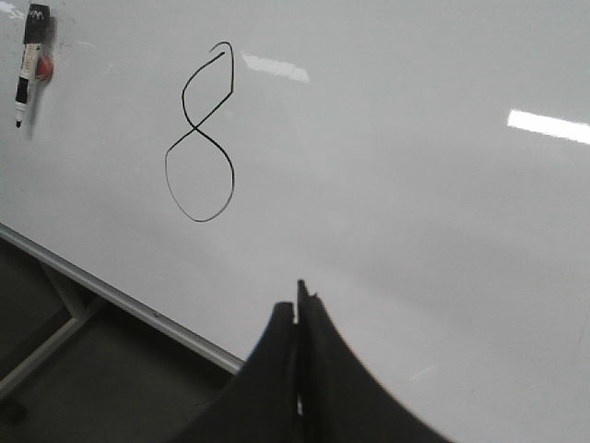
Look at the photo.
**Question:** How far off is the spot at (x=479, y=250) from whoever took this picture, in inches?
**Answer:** It's 13.0 inches away.

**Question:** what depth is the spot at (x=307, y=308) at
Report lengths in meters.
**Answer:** Around 0.107 meters.

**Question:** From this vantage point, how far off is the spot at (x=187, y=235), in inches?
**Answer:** Close to 18.4 inches.

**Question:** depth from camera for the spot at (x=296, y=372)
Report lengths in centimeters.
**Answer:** Estimated at 8.7 centimeters.

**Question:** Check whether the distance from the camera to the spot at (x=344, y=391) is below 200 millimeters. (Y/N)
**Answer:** Y

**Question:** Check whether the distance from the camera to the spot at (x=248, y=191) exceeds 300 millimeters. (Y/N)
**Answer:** Y

